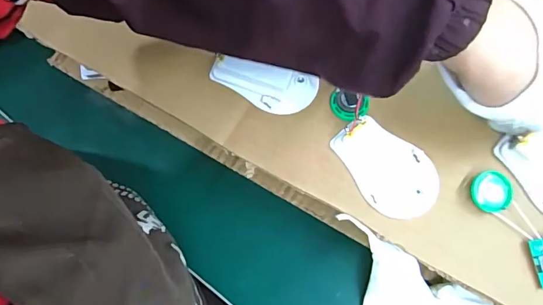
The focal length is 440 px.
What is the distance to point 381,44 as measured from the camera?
207 mm

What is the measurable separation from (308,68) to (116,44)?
16.7 cm

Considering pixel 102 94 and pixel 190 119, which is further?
pixel 102 94

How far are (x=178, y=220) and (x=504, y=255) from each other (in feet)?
0.83

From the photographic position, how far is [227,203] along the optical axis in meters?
0.38

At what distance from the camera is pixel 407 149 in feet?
1.01

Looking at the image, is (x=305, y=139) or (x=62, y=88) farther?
(x=62, y=88)

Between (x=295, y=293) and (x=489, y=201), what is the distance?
166 millimetres

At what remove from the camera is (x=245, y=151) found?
0.32 meters

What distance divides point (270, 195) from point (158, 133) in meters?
0.12

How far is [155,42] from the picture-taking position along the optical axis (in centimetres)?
35.1

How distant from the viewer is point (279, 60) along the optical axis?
0.894 feet

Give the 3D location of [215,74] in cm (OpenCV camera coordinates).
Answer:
(-4.2, -5.9, 33.6)

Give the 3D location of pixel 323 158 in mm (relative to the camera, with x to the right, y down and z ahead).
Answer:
(38, 4, 318)

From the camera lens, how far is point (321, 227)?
0.37 m

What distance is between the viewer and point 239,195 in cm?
38.3

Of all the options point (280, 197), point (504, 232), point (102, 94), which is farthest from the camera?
point (102, 94)

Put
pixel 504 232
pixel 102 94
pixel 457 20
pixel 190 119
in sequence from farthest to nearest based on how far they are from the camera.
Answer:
pixel 102 94
pixel 190 119
pixel 504 232
pixel 457 20

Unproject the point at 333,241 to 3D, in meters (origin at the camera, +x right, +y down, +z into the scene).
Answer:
(0.053, 0.075, 0.367)

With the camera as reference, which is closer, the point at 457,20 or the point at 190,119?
the point at 457,20

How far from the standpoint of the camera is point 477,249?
292mm

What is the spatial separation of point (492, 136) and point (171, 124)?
0.27 metres

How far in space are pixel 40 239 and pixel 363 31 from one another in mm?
178
